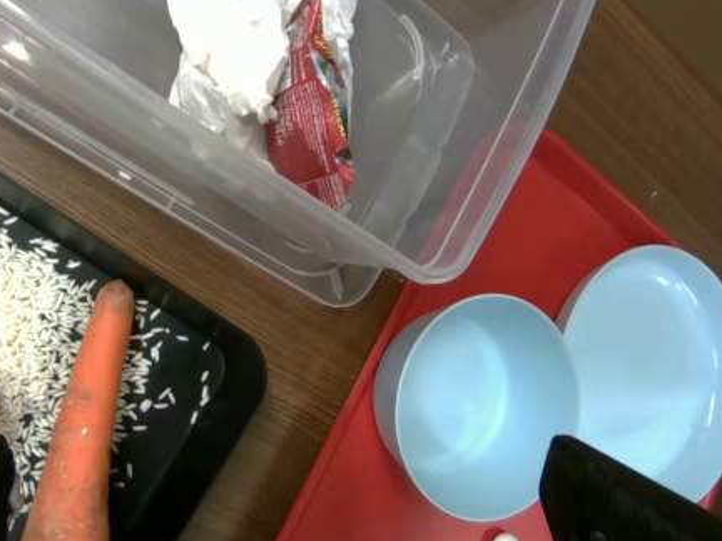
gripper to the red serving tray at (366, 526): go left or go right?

right

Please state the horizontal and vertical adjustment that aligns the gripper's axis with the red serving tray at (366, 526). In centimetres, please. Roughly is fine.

right 5 cm; down 20 cm

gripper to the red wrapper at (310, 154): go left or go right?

right

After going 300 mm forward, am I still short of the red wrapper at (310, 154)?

no

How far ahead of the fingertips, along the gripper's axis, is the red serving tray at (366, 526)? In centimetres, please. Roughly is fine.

14 cm

